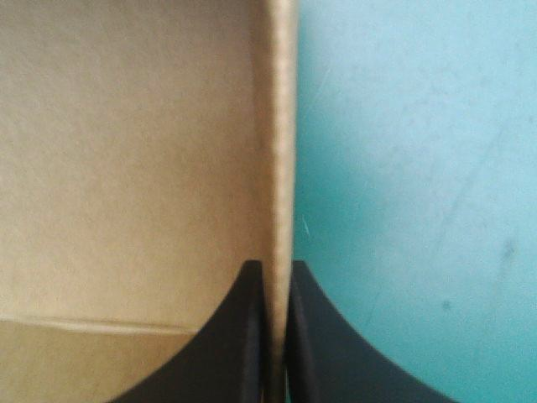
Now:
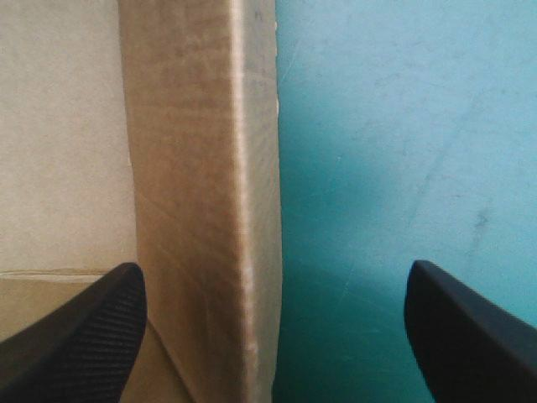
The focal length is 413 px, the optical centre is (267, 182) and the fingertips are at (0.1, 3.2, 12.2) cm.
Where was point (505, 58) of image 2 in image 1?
[532, 86]
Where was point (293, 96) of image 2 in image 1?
[321, 121]
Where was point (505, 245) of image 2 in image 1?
[532, 276]
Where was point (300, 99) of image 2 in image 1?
[329, 124]
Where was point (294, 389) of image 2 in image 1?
out of view
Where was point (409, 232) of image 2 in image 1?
[436, 261]
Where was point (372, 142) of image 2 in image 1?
[399, 168]
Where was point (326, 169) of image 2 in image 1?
[353, 194]
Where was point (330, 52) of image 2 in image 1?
[359, 78]
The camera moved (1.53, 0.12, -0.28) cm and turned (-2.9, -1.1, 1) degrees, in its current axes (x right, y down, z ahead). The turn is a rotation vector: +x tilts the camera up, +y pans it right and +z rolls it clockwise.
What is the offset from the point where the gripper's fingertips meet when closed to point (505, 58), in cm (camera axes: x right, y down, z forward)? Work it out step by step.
Match in image 1: (532, 86)
Lens distortion: small
With the camera's turn undone = (532, 86) rotated by (2.9, 1.1, -1) degrees = (545, 57)
Shift in x = 545 − 505 = 40 px
Pixels from centre = 545 − 267 = 278 px
Depth = (focal length × move right − pixels from centre × move ahead) ÷ shift = (413 × 1.53 − 278 × (-0.28)) ÷ 40 = (631.89 − (-77.84)) ÷ 40 = 709.73 ÷ 40 = 17.7 cm
Right of the camera ≈ 10.0 cm
Down from the camera ≈ -5.3 cm
From the fingertips = (right, down, depth) − fingertips = (10.0, -5.3, 17.7) − (0.1, 3.2, 12.2) = (9.9, -8.5, 5.5) cm
Between the fingers? no
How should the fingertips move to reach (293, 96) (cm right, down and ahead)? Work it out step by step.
Match in image 1: (321, 121)
Lens distortion: small
With the camera's turn undone = (321, 121) rotated by (2.9, 1.1, -1) degrees = (328, 98)
Shift in x = 328 − 293 = 35 px
Pixels from centre = 328 − 267 = 61 px
Depth = (focal length × move right − pixels from centre × move ahead) ÷ shift = (413 × 1.53 − 61 × (-0.28)) ÷ 35 = (631.89 − (-17.08)) ÷ 35 = 648.97 ÷ 35 = 18.5 cm
Right of the camera = (x − centre x) × depth ÷ focal length = (293 − 267) × 18.5 ÷ 413 = 1.2 cm
Down from the camera = (y − centre y) × depth ÷ focal length = (96 − 182) × 18.5 ÷ 413 = -3.9 cm
From the fingertips = (right, down, depth) − fingertips = (1.2, -3.9, 18.5) − (0.1, 3.2, 12.2) = (1.1, -7.1, 6.3) cm
Between the fingers? no
